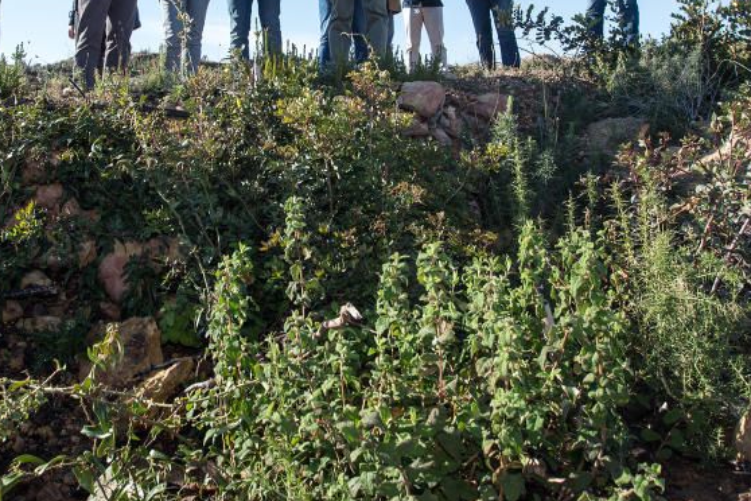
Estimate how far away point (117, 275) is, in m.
3.607
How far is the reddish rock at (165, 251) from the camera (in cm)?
367.4
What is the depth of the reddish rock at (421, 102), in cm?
512.5
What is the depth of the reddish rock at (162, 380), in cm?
305.1
